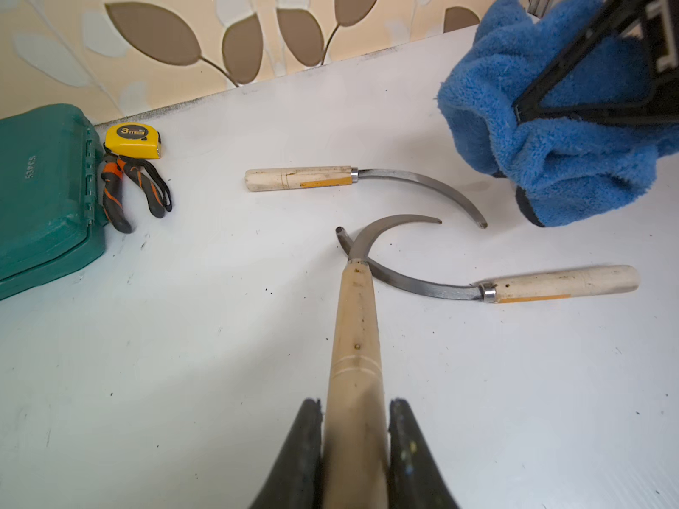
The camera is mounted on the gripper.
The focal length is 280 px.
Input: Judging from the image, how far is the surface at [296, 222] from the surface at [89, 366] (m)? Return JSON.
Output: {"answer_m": 0.221}
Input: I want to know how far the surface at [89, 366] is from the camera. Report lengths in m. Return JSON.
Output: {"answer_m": 0.263}
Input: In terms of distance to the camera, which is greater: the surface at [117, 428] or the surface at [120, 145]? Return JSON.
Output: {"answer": "surface at [120, 145]"}
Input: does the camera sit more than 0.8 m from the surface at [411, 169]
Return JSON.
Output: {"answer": false}
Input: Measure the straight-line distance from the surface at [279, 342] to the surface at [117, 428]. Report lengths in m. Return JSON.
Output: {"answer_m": 0.134}
